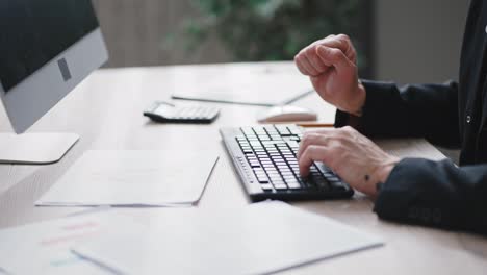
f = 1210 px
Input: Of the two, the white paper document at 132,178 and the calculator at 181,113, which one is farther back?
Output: It would be the calculator.
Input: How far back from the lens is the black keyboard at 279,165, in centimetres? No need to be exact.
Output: I'd estimate 175 cm.
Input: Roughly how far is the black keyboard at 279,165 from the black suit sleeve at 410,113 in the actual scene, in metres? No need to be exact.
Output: Straight line: 0.37 m.
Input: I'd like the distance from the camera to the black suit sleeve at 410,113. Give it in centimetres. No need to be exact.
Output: Somewhere near 202 cm.
